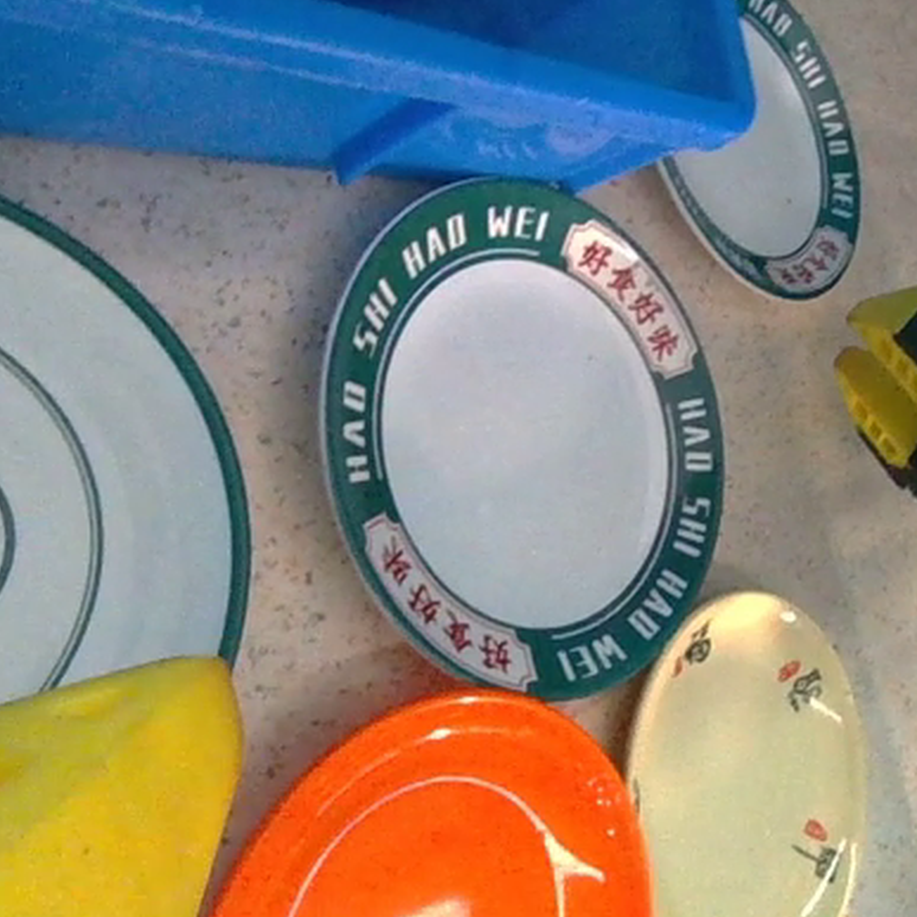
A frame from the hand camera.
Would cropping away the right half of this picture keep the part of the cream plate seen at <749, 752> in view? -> No
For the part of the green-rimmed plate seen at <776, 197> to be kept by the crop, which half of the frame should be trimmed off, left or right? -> Left
